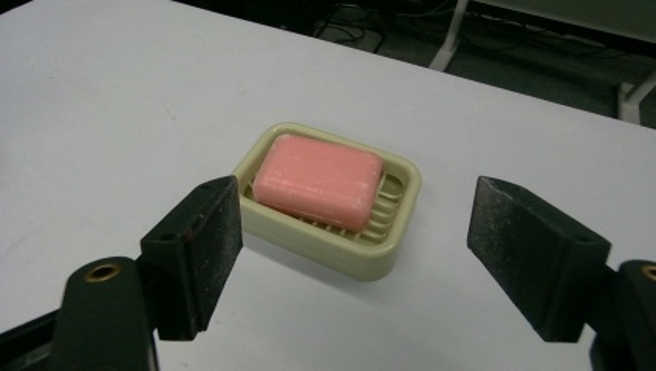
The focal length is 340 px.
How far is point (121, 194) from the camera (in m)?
0.262
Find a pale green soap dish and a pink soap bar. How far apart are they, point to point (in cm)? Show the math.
Pale green soap dish: at (358, 254), depth ≈ 19.7 cm
Pink soap bar: at (317, 178), depth ≈ 21.2 cm
Gap in the image plane ≈ 5.1 cm
Depth gap = 21.2 − 19.7 = 1.5 cm
Total distance = √(gap in the image plane² + depth gap²) = √(5.1² + 1.5²) = 5.3 cm
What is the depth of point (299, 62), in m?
0.366
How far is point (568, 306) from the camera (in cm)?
7.0
